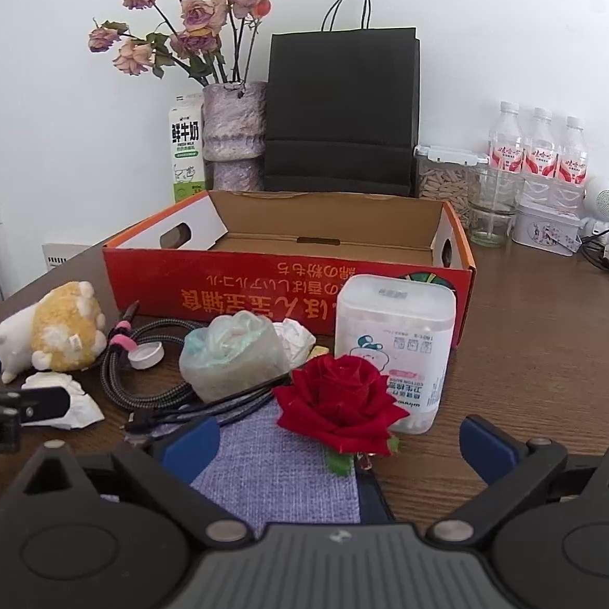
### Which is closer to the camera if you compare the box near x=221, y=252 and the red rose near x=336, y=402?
The red rose

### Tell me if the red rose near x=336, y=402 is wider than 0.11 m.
No

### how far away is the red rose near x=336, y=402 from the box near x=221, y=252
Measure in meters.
0.18 m

